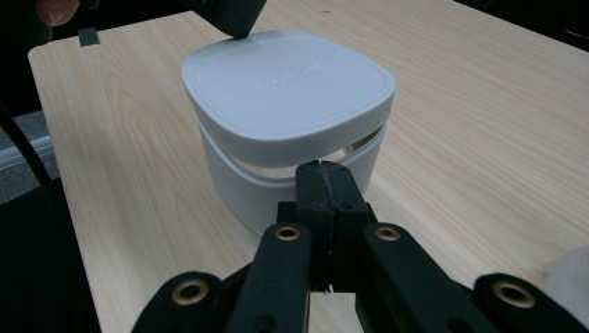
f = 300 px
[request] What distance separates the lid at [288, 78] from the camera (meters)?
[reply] approximately 0.131 m
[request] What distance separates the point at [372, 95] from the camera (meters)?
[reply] approximately 0.123 m
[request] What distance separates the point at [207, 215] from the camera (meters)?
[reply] approximately 0.214 m
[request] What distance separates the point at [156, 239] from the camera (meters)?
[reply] approximately 0.201 m
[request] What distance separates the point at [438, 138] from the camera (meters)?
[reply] approximately 0.275 m
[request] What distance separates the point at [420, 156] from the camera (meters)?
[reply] approximately 0.259 m
